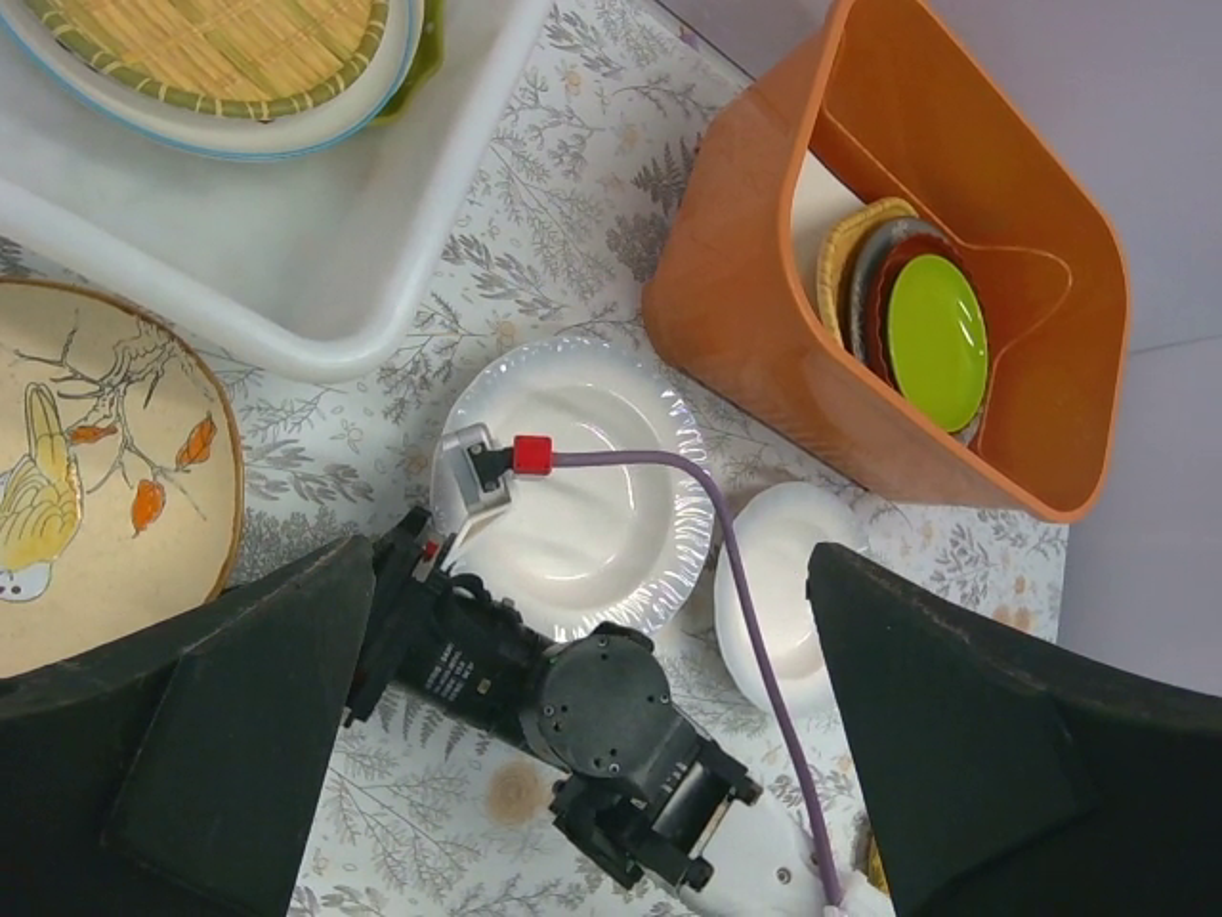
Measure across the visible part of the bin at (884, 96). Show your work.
True size ≈ 38.9 cm
Edges: (711, 129), (1117, 387)
Apparent size = √((1117 - 711)² + (387 - 129)²) = 481 px
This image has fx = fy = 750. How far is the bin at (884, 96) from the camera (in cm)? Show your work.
Depth = focal length × true size / apparent size = 750 × 38.9 / 481 = 60.7 cm
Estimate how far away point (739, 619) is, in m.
0.557
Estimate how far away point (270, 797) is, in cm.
10.5
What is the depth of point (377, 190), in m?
0.444
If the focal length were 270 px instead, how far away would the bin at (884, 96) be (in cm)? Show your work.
Depth = focal length × true size / apparent size = 270 × 38.9 / 481 = 21.8 cm
